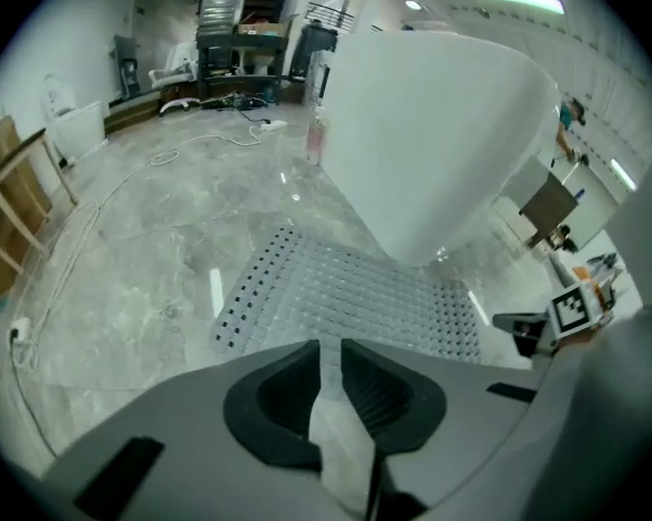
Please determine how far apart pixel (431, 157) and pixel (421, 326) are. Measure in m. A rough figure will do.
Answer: 0.40 meters
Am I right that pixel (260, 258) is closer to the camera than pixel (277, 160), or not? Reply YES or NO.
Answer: YES
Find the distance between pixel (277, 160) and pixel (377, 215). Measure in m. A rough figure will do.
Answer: 0.55 meters
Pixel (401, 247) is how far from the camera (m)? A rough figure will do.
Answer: 0.46 meters
